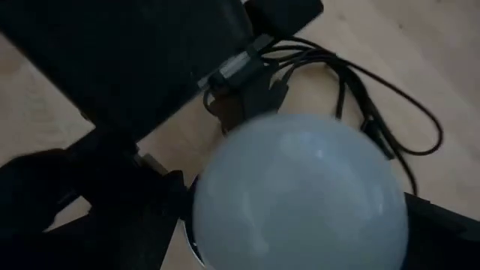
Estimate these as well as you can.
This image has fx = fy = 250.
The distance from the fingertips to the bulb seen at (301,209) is 5 centimeters.
